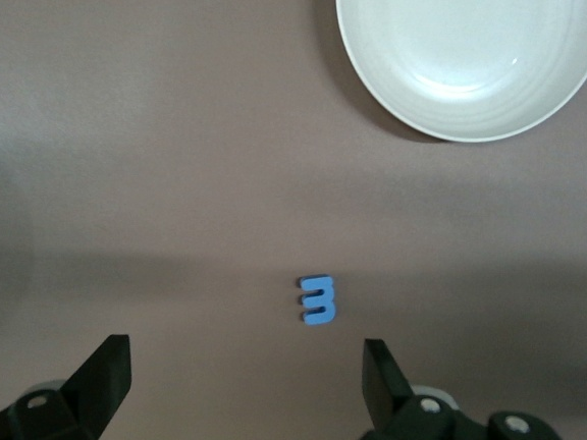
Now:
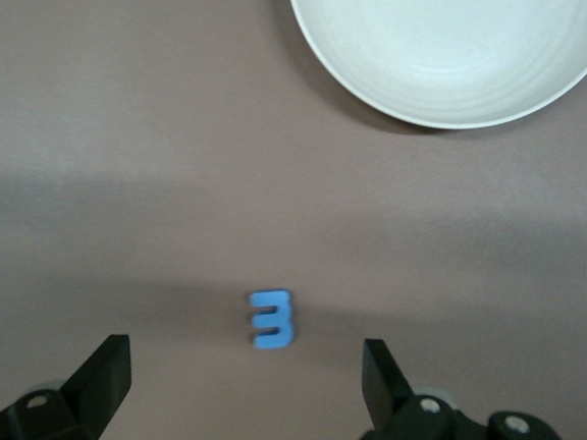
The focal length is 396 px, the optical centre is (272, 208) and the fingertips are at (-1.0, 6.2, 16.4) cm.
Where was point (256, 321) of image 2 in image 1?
[304, 302]
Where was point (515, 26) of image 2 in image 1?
[515, 51]
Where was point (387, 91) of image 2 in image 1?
[412, 106]
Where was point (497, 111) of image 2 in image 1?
[501, 126]
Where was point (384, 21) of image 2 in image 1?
[411, 46]
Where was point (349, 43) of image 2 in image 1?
[382, 64]
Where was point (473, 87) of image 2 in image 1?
[481, 102]
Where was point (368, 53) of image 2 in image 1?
[397, 73]
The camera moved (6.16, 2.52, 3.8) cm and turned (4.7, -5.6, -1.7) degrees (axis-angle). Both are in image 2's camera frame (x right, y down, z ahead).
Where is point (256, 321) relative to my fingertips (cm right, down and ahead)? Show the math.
Same point in image 1: (304, 302)
Lens distortion: small
Without the rotation = (304, 302) rotated by (-4.7, 5.6, 1.7) degrees = (341, 340)
Disparity in x = 341 − 256 = 85 px
Pixels from centre = 341 − 272 = 69 px
Depth = (focal length × move right − pixels from centre × move ahead) / disparity = (396 × 6.16 − 69 × 3.8) / 85 = (2439.36 − 262.2) / 85 = 2177.16 / 85 = 25.6 cm
Right of the camera = (x − centre x) × depth / focal length = (256 − 272) × 25.6 / 396 = -1.0 cm
Down from the camera = (y − centre y) × depth / focal length = (321 − 208) × 25.6 / 396 = 7.3 cm
Offset = (right, down, depth) − fingertips = (-1.0, 7.3, 25.6) − (-1.0, 6.2, 16.4) = (0.0, 1.1, 9.2) cm
Between the fingers? no
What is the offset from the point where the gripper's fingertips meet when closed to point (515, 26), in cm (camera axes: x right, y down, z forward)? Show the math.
Same point in image 1: (515, 51)
Lens distortion: small
Without the rotation = (515, 51) rotated by (-4.7, 5.6, 1.7) degrees = (568, 86)
Disparity in y = 86 − 26 = 60 px
Pixels from centre = 86 − 208 = -122 px
Depth = (focal length × move down − pixels from centre × move ahead) / disparity = (396 × 2.52 − (-122) × 3.8) / 60 = (997.92 − (-463.6)) / 60 = 1461.52 / 60 = 24.4 cm
Right of the camera ≈ 15.2 cm
Down from the camera ≈ -11.3 cm
Offset = (right, down, depth) − fingertips = (15.2, -11.3, 24.4) − (-1.0, 6.2, 16.4) = (16.2, -17.5, 8.0) cm
Between the fingers? no
